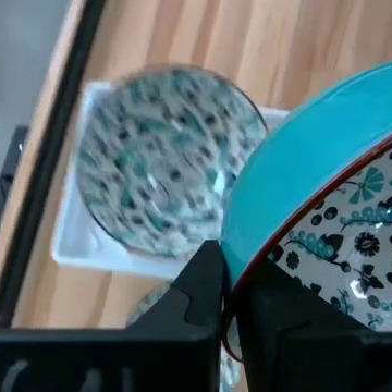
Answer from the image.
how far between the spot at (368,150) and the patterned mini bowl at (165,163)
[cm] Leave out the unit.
20.0
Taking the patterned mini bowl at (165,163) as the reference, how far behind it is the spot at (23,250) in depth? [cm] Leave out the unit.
14.3
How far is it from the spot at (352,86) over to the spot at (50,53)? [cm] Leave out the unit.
147.2
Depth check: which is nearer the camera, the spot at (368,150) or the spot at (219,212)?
spot at (368,150)
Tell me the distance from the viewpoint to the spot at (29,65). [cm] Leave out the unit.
132.6
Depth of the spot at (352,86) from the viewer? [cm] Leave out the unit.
8.5
